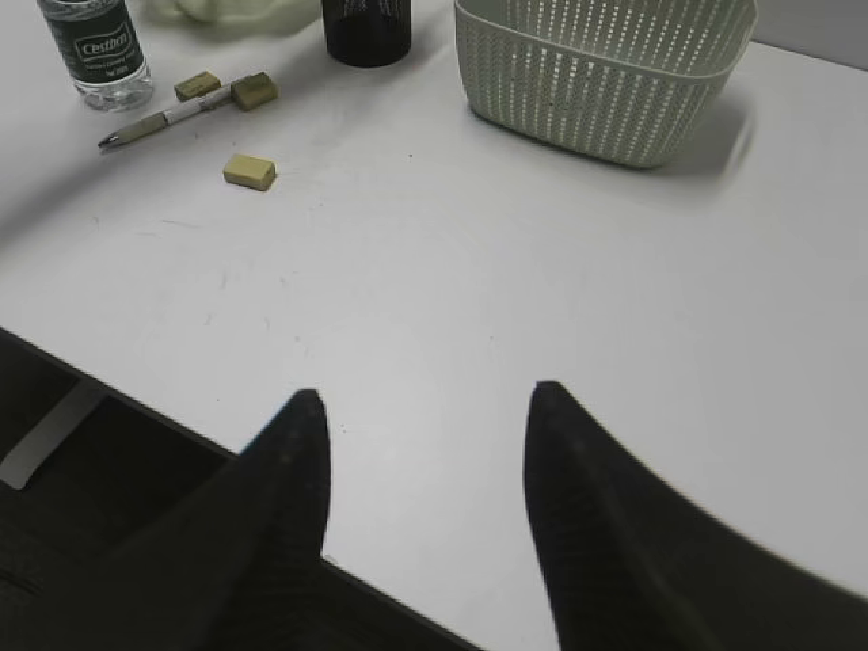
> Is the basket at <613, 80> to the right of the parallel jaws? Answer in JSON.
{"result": true}
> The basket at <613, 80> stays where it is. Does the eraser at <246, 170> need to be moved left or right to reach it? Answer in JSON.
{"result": "right"}
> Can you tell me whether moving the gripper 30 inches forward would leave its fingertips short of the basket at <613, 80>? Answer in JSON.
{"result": false}
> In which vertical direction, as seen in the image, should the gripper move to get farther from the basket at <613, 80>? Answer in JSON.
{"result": "down"}
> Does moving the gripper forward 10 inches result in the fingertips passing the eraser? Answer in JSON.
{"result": false}
